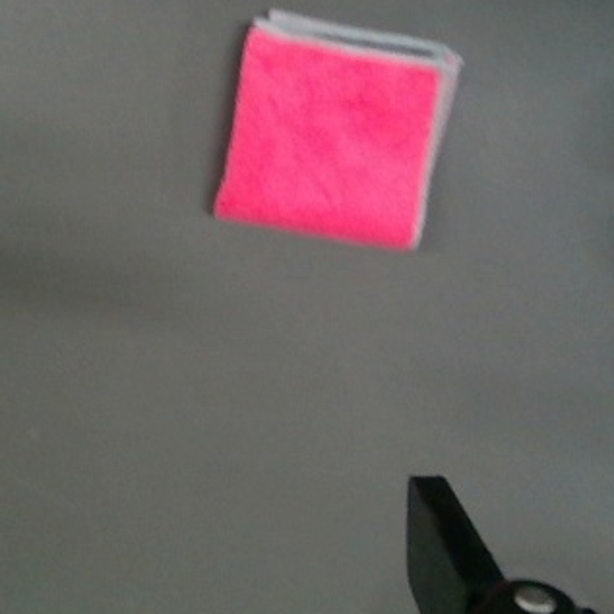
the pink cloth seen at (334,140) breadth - 5 in.
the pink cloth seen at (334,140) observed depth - 17 in.
